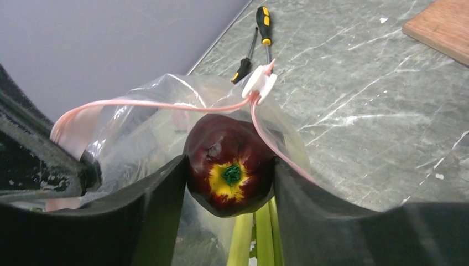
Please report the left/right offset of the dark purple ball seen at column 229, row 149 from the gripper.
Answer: right: 1 millimeter
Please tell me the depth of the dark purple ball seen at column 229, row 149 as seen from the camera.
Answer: approx. 127 millimeters
